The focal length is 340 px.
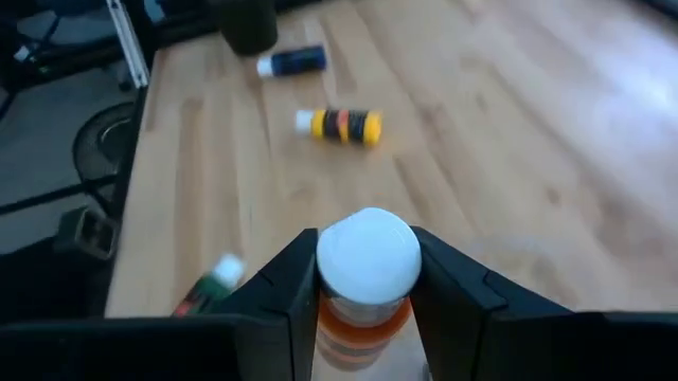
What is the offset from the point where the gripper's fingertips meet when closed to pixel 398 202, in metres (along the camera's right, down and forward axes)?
(0.051, -0.003, 0.243)

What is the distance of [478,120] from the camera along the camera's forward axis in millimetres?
401

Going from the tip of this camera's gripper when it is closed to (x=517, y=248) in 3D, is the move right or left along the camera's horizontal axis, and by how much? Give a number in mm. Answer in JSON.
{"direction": "right", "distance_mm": 147}

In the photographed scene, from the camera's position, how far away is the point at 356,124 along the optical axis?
388 mm

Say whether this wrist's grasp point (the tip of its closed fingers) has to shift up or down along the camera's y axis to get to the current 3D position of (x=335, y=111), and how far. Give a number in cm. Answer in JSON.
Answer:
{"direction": "up", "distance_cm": 10.7}

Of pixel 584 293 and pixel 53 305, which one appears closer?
pixel 584 293

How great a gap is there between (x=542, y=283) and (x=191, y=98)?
506 mm

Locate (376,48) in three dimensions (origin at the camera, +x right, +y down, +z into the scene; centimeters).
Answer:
(5.8, -21.1, 52.2)

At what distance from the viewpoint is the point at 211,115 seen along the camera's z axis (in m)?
0.49

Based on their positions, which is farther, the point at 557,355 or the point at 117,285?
the point at 117,285

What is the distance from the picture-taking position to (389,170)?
1.242 ft

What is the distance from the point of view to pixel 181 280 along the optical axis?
340 mm

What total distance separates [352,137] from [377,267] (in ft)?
1.04

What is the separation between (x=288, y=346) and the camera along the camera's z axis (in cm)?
6.0

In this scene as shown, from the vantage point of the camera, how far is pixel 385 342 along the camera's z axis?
0.10 meters

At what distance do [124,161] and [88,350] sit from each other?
50.2 centimetres

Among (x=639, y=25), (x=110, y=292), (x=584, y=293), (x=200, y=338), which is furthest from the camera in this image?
(x=639, y=25)

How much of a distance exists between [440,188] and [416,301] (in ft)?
0.88

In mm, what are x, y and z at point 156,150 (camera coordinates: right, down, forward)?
(-245, -50, 465)

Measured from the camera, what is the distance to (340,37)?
0.56 m

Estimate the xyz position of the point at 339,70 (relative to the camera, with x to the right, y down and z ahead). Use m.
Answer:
(0.002, -0.171, 0.504)

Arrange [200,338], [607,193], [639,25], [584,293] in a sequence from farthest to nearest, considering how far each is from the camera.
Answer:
1. [639,25]
2. [607,193]
3. [584,293]
4. [200,338]

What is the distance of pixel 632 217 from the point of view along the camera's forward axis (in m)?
0.30

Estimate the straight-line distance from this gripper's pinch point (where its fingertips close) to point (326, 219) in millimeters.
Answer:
247

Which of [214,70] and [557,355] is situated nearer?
[557,355]

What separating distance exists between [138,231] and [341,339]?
14.29 inches

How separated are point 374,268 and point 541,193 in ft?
1.01
